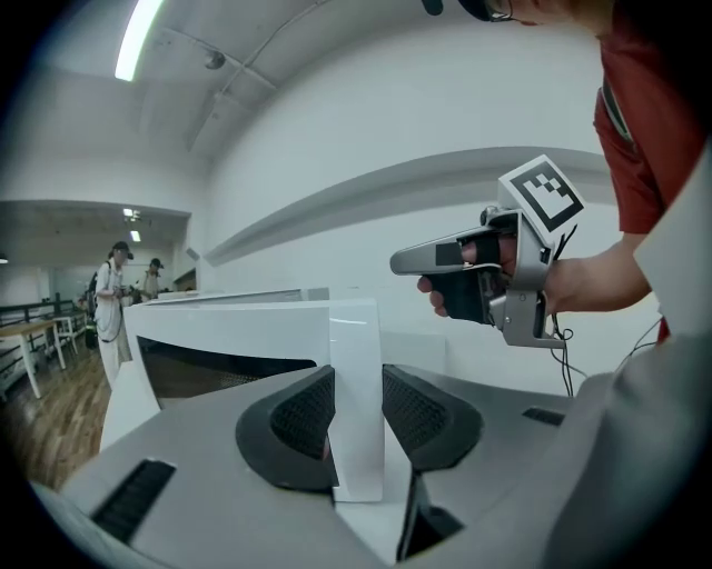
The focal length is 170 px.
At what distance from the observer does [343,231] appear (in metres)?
0.91

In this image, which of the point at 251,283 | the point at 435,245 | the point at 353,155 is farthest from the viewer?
the point at 251,283

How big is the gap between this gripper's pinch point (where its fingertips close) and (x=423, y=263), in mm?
95

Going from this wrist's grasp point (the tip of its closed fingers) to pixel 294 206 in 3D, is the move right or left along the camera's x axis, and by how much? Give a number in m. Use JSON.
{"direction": "left", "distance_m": 0.376}

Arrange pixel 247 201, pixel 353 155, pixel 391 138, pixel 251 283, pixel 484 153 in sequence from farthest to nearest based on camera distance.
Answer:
pixel 251 283 > pixel 247 201 > pixel 353 155 > pixel 391 138 > pixel 484 153

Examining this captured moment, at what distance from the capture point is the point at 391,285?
795mm

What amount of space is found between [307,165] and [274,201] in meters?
0.32

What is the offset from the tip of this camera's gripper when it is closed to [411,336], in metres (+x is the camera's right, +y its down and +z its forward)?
(0.247, 0.199, 0.646)

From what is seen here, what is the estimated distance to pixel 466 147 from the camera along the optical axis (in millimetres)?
452

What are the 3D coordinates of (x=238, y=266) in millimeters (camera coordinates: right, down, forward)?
(-1227, -175, 1529)

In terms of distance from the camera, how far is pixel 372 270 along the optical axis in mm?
838

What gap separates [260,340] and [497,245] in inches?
7.79

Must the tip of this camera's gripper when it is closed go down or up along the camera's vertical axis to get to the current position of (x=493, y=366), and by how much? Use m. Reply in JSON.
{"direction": "down", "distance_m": 0.315}

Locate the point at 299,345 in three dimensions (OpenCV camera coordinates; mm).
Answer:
(-37, 40, 102)

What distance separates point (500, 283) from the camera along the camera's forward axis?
0.14 m

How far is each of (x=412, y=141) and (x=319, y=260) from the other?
77.2 cm

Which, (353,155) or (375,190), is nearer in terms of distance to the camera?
(353,155)

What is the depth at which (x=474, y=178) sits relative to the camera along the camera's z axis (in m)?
0.58

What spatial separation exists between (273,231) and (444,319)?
1.30 m

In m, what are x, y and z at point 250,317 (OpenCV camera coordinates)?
(-0.074, 0.024, 0.104)

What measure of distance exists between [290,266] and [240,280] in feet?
2.71

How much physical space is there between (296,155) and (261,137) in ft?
2.27

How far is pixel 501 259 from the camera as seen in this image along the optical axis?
116 millimetres

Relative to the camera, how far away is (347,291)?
91.2 cm

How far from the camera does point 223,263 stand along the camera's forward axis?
5.772 feet

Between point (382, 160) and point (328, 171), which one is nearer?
point (382, 160)

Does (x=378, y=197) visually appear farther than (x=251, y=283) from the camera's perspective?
No
